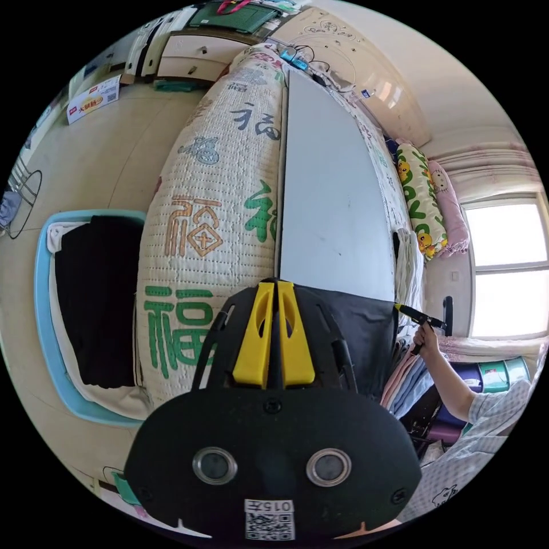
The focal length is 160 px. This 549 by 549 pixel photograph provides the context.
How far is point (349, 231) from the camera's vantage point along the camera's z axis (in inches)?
12.46

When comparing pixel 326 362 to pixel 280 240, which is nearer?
pixel 326 362

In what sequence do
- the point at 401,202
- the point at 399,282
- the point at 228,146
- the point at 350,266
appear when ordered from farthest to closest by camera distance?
the point at 401,202
the point at 399,282
the point at 350,266
the point at 228,146

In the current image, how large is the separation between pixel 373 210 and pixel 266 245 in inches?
15.81

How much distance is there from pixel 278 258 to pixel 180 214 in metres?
0.142

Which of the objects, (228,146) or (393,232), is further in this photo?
(393,232)

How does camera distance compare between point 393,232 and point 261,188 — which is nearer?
point 261,188

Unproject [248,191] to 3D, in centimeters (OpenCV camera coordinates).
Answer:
(-4.0, -12.9, 21.1)

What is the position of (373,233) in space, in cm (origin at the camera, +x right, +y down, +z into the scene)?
(27.6, -13.3, 39.3)

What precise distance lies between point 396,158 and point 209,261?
1705 mm

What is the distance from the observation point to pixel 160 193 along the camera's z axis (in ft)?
0.541

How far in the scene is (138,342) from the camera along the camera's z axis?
0.149 m

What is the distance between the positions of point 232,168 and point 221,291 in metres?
0.180

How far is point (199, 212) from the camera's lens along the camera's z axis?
0.178m

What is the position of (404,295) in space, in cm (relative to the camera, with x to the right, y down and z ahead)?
(48.3, 5.9, 49.0)

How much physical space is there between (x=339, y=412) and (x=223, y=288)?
6.75 inches

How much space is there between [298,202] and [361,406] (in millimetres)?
260

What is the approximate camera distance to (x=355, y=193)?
1.182ft

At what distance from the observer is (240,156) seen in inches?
8.18

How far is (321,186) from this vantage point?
0.279 m

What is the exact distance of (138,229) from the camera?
0.273m

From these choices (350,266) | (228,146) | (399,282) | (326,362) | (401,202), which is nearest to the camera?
(326,362)

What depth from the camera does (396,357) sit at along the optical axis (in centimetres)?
46.1
